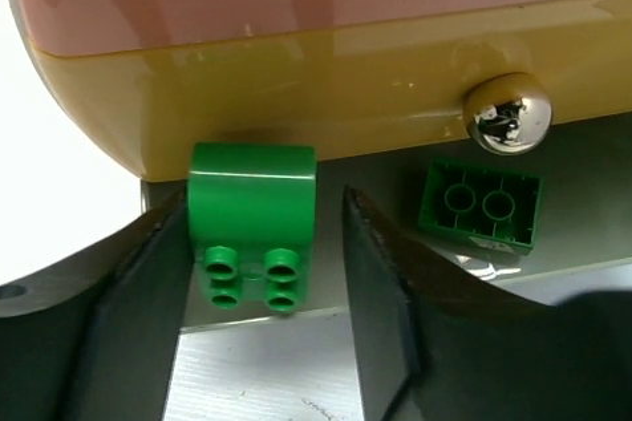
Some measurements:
Question: I'd like to know the width of the green lego at (481,207). No need to be exact.
Answer: Looks like 27 mm.

Question: Let me know the length of the green lego at (481,207). No need to be exact.
Answer: 38 mm end to end.

